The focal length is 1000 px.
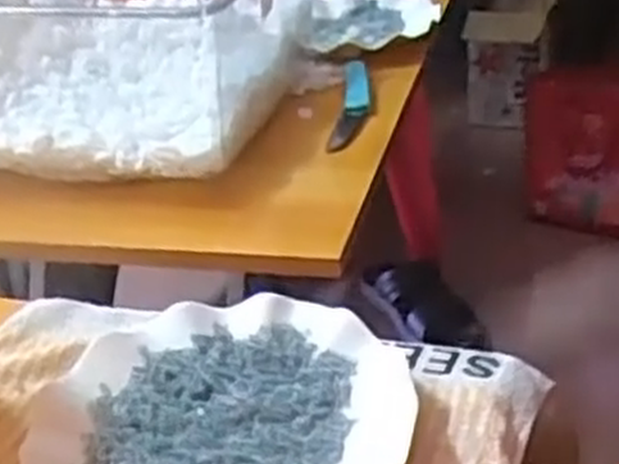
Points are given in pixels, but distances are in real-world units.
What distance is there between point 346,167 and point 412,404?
1.016 feet

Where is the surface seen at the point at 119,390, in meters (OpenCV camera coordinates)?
(-0.097, 0.081, 0.509)

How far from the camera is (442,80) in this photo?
1801mm

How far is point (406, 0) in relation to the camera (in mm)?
1047

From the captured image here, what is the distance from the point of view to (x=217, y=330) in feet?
1.777

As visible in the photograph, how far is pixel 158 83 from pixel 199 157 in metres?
0.147

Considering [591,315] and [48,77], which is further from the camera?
[591,315]

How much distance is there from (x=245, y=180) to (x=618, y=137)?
39.81 inches

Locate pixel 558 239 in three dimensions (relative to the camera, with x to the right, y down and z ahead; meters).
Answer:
(0.414, 0.012, 1.649)

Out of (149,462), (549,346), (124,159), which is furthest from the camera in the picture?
(549,346)

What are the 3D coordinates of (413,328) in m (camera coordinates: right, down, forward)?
(0.145, 0.135, 1.382)

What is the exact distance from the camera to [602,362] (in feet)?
4.784

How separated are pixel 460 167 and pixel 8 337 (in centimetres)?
121.6

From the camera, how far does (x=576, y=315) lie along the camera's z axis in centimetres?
151.3

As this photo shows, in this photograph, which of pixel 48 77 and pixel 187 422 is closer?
pixel 187 422

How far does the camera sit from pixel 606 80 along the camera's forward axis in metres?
1.573

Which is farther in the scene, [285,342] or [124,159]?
[124,159]

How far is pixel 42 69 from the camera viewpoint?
2.819ft

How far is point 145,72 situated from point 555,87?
2.950 feet

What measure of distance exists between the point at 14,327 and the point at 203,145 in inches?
7.72

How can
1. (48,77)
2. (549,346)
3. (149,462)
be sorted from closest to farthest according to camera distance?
(149,462) → (48,77) → (549,346)

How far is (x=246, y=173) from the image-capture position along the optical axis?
2.473ft

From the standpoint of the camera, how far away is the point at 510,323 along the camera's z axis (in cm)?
151.7
